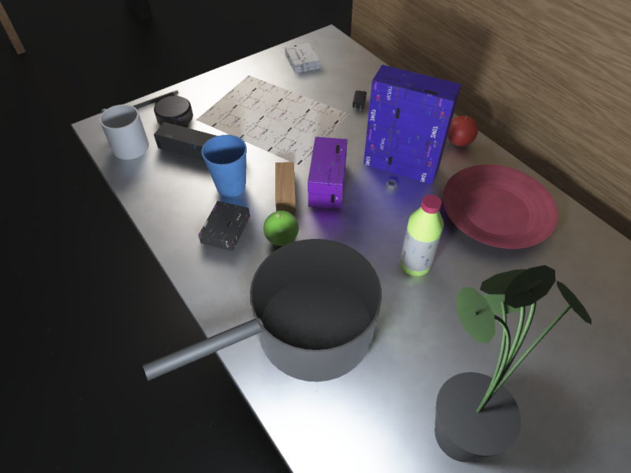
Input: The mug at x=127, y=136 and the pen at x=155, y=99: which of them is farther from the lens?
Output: the pen
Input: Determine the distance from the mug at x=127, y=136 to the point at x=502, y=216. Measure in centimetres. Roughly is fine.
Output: around 79 cm
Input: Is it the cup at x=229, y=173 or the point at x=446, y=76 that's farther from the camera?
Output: the point at x=446, y=76
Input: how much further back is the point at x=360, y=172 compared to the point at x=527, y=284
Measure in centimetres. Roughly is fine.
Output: around 61 cm
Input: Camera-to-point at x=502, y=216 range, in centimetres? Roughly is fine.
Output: around 100 cm
